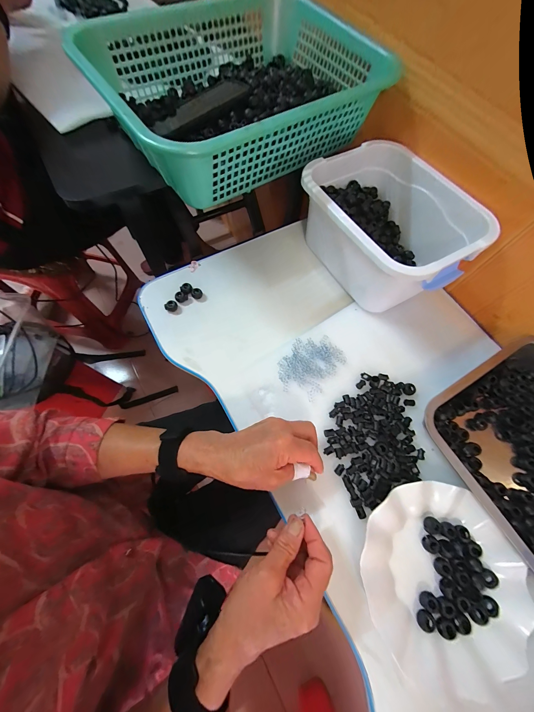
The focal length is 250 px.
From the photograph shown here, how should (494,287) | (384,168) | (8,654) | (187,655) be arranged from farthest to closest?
(384,168) > (494,287) > (187,655) > (8,654)

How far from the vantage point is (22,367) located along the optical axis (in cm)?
68.0

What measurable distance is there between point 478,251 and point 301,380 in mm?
286

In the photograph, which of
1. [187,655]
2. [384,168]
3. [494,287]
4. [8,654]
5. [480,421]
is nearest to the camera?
[8,654]

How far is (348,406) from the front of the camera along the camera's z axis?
14.03 inches

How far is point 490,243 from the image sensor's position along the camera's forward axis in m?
0.327

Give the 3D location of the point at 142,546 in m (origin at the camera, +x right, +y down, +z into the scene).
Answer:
(-0.158, 0.242, 0.323)

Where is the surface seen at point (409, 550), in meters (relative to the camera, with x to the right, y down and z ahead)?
(0.169, 0.230, 0.301)

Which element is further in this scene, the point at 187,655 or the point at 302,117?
the point at 302,117

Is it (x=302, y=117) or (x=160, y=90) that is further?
(x=160, y=90)

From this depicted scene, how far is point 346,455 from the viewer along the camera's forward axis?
335 millimetres

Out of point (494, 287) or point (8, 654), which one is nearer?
point (8, 654)

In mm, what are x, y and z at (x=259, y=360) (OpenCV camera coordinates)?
(-11, 7, 389)

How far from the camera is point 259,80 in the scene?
15.20 inches

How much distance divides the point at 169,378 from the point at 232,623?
905 millimetres

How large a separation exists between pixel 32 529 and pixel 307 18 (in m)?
0.770

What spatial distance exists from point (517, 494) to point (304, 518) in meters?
0.288

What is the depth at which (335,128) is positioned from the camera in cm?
36.8

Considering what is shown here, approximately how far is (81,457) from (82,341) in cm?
95.4

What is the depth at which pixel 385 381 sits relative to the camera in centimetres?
37.4

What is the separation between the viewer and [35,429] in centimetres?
26.9

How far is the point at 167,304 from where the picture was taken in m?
0.409

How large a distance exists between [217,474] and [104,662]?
8.23 inches
